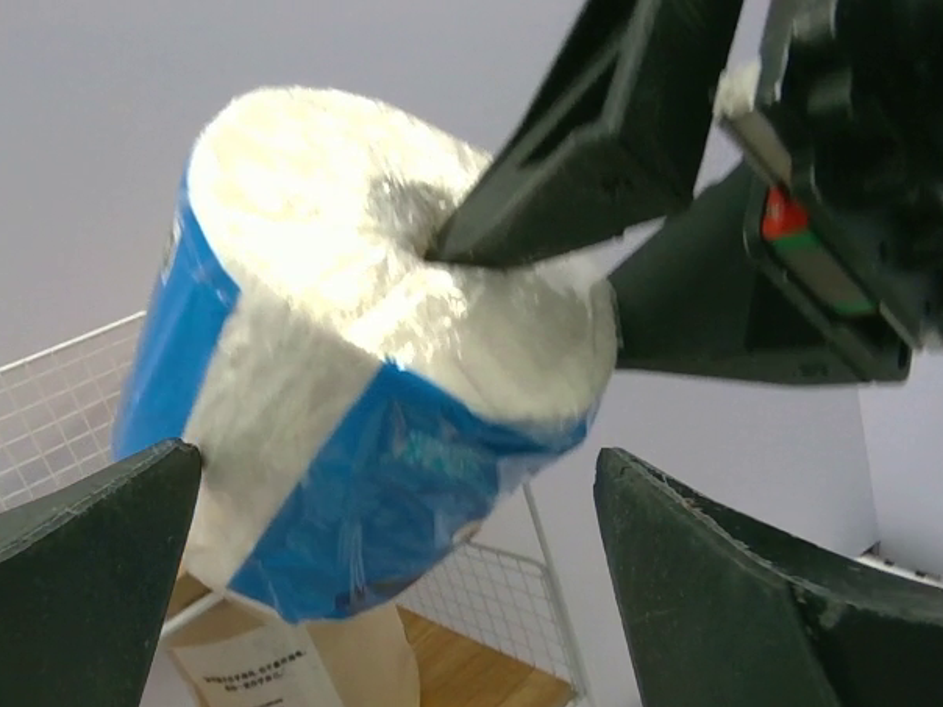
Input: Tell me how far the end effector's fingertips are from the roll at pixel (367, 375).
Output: ~0.035m
